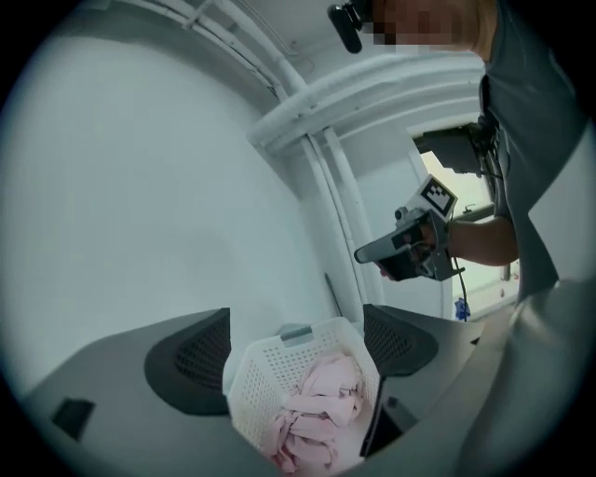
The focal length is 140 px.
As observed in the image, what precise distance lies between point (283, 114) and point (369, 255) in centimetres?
105.2

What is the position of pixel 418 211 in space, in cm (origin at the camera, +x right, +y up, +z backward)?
(19.9, 4.6, -18.9)

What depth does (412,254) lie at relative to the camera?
0.214m

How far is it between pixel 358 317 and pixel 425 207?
1326 mm

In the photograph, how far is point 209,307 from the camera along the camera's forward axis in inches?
16.19

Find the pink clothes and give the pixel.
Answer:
(317,410)

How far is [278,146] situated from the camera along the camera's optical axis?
3.573 ft

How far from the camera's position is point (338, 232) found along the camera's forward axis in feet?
3.675

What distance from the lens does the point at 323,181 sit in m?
1.098

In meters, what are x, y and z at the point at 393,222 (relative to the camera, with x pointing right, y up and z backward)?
(0.800, 0.139, -1.048)

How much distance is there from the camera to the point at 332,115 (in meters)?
0.825

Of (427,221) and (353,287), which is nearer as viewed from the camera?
(427,221)

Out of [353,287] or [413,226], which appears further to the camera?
[353,287]

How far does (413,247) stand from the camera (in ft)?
0.664

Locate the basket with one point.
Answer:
(271,368)

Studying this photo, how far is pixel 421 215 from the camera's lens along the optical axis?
180 mm

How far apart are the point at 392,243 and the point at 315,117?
1129mm

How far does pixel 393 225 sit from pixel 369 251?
1.069m
